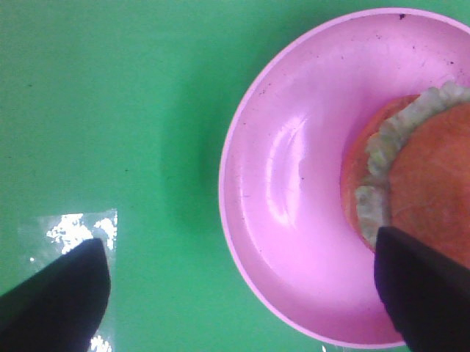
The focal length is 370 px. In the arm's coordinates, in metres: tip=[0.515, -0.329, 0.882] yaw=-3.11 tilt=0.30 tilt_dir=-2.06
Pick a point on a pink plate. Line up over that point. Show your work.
Pink plate: pixel (305, 264)
Spot straight below the gripper: (203, 192)
Error right in the picture ≈ 0.067 m
Error up in the picture ≈ -0.047 m
Picture right, in the arm's axes = (cos(yaw), sin(yaw)) = (cos(-3.11), sin(-3.11)) = (-1.000, -0.032)
Picture up, in the arm's axes = (-sin(yaw), cos(yaw)) = (0.032, -1.000)
Move = error right · picture right + error up · picture up = 0.067 · (-1.000, -0.032) + (-0.047) · (0.032, -1.000) = (-0.069, 0.045) m
Goal = tip + move = (0.515, -0.329) + (-0.069, 0.045) = (0.446, -0.284) m
Length of the move = √((-0.069)² + 0.045²) = 0.082 m
Already lined up (within 0.02 m)? 0.082 ≥ 0.02, so no
